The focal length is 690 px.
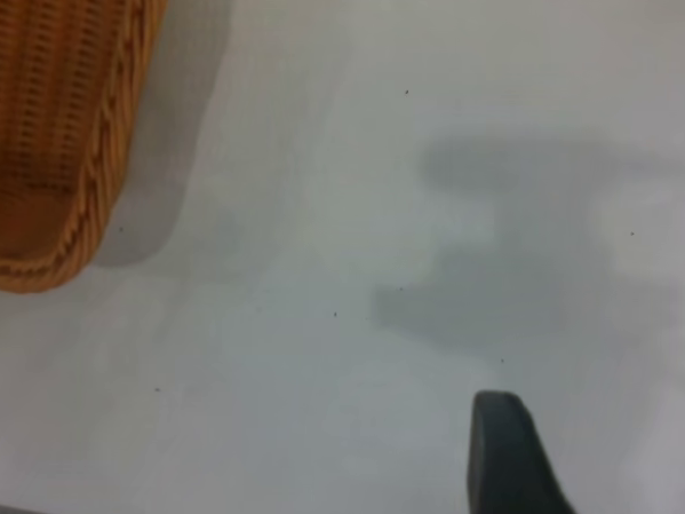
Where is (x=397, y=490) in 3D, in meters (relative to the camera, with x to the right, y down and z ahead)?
(0.031, 0.130, 0.388)

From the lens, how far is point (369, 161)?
0.372 metres

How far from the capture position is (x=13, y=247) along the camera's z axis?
12.20 inches

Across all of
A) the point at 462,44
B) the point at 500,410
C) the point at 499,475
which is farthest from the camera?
the point at 462,44

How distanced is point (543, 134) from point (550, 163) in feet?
0.050

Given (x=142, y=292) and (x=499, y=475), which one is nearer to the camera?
(x=499, y=475)

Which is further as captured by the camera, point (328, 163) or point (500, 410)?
point (328, 163)

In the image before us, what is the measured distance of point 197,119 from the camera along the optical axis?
375mm

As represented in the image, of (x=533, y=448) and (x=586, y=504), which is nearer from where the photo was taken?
(x=533, y=448)

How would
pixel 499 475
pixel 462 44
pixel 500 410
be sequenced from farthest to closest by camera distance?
pixel 462 44
pixel 500 410
pixel 499 475

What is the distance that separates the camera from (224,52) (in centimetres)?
37.1

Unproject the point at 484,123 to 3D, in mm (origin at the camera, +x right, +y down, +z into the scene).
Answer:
(74, -70, 366)

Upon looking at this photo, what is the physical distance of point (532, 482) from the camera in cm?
9.4

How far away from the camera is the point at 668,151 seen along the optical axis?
362 mm

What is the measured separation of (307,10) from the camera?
366 millimetres

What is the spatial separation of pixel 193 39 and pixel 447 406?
24.0cm

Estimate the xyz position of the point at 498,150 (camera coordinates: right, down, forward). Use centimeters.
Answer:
(8.1, -5.6, 36.7)

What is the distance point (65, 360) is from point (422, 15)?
0.270 meters

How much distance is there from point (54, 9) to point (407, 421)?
0.285m

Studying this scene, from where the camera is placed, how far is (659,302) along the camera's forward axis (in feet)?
1.212

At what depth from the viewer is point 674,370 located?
372 mm

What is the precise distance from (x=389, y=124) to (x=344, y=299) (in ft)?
0.317

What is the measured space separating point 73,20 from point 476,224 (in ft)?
0.764
